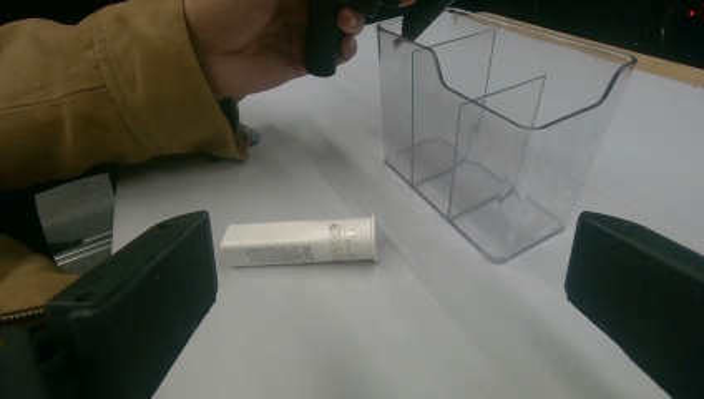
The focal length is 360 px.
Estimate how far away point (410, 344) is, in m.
0.17
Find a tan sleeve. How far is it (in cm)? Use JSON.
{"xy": [100, 92], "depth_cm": 24.2}
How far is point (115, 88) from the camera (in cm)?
24.1
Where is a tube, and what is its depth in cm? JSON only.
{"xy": [299, 243], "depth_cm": 20.0}
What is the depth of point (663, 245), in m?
0.07
